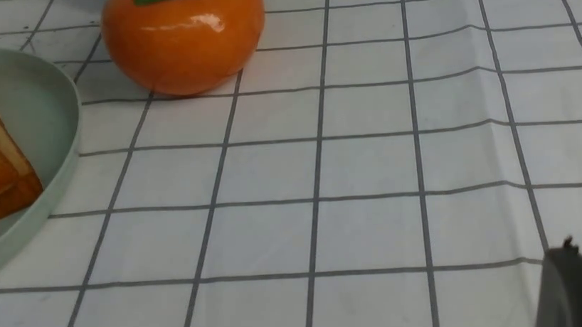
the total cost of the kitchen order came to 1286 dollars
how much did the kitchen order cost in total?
1286 dollars
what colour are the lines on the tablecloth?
the lines are dark grey or black.
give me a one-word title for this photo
tabletop
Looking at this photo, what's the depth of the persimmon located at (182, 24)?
The depth is 31.5 cm.
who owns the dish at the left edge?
can't tell from the photo
